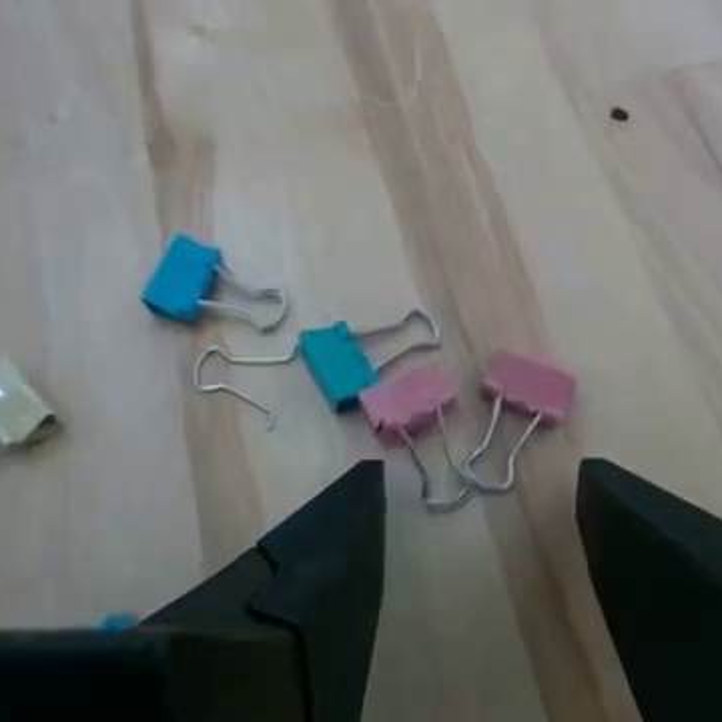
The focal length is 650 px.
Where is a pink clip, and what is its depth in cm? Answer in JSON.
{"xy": [534, 388], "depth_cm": 12.1}
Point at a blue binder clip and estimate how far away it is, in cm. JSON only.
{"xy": [191, 269], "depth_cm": 12.6}
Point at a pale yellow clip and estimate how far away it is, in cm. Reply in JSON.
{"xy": [13, 410], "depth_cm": 11.6}
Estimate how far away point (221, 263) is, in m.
0.130
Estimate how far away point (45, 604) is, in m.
0.105
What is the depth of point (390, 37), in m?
0.159
